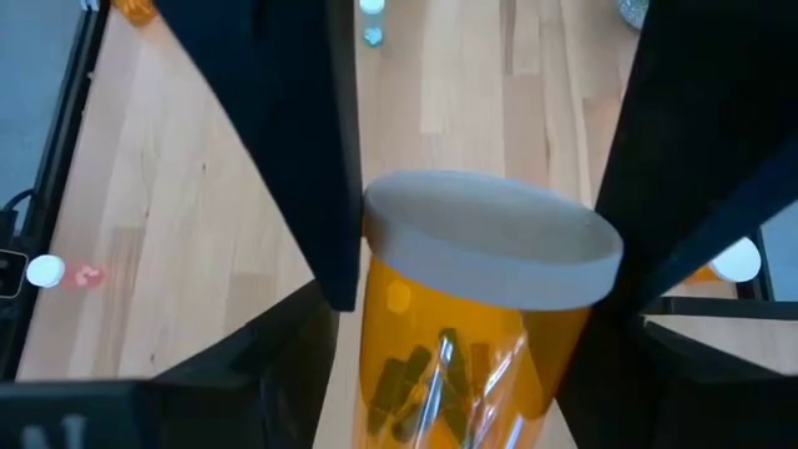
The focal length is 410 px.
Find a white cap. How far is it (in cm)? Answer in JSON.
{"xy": [496, 242], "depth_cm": 6.2}
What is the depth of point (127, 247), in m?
0.411
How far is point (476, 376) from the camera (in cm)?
6.9
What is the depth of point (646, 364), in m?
0.063
